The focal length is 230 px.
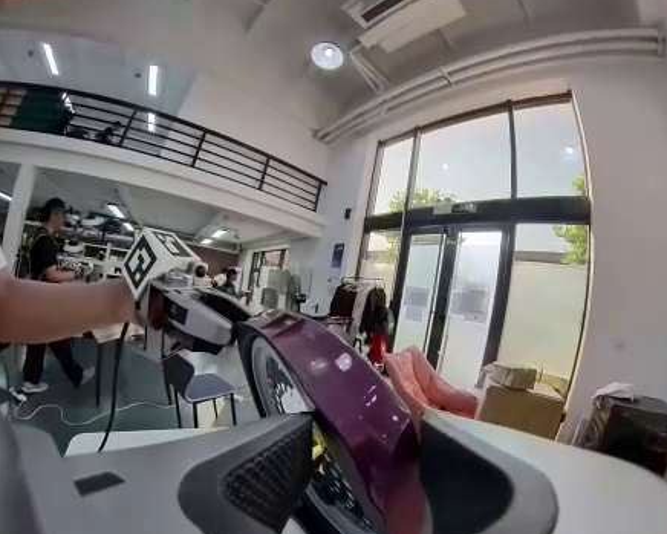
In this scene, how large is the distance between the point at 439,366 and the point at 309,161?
4.733m

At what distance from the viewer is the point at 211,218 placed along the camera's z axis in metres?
5.282

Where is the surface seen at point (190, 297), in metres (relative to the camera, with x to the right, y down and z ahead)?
(-0.182, 0.034, 0.275)

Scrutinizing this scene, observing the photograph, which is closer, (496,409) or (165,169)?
(496,409)

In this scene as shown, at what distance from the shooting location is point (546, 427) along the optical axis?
86.6 centimetres

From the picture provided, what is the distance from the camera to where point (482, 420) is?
1.122m

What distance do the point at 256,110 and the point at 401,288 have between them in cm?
445.2

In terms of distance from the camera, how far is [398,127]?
4.004 m

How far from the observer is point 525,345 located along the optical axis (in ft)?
6.431

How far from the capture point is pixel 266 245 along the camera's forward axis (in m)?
6.504

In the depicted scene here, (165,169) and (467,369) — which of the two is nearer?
(467,369)

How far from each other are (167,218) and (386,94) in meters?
5.688

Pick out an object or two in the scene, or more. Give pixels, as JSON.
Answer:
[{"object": "lid", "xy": [341, 395]}]

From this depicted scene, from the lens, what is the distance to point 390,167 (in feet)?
13.958

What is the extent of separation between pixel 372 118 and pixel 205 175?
3100 mm

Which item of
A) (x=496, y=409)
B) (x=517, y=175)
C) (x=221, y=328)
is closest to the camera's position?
(x=221, y=328)

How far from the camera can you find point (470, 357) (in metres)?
2.408

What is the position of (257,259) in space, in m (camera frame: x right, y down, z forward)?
(-2.162, -0.244, 6.623)
